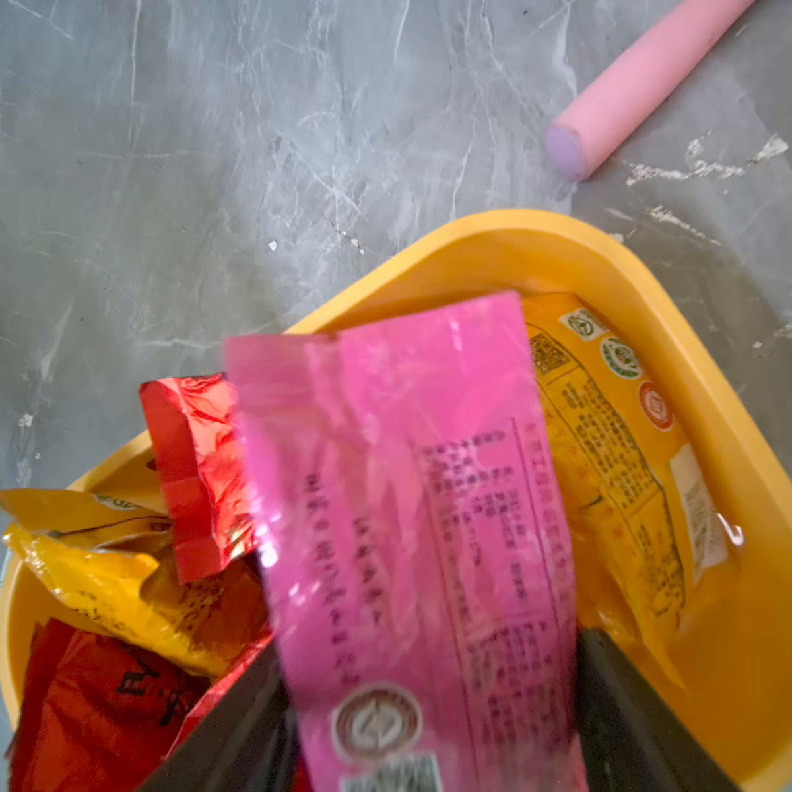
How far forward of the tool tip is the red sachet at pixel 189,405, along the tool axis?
Roughly 4.6 cm.
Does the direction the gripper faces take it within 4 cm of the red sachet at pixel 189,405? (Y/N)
N.
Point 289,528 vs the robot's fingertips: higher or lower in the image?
Higher.
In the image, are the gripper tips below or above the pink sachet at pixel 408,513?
Below.
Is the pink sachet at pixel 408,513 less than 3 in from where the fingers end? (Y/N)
Y.
